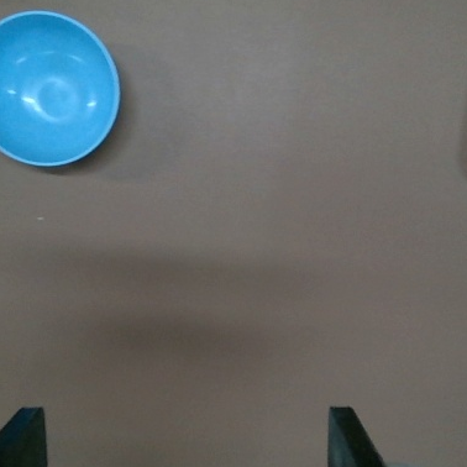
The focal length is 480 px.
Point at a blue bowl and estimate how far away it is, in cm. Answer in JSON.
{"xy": [40, 75], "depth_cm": 45.7}
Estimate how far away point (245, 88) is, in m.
0.483
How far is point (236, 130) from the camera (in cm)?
49.0
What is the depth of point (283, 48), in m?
0.479
